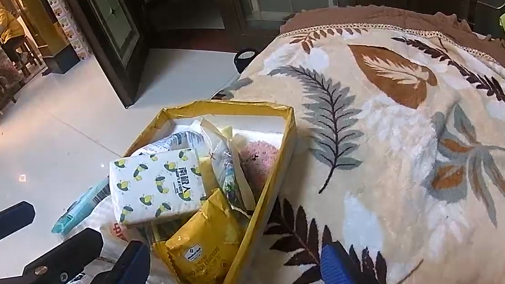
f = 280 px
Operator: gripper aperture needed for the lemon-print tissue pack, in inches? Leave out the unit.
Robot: 2.9
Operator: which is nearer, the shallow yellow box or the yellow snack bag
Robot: yellow snack bag
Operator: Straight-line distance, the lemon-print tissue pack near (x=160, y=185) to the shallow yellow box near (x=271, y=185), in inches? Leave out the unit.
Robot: 3.6
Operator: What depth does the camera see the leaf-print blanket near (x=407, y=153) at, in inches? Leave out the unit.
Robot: 10.0
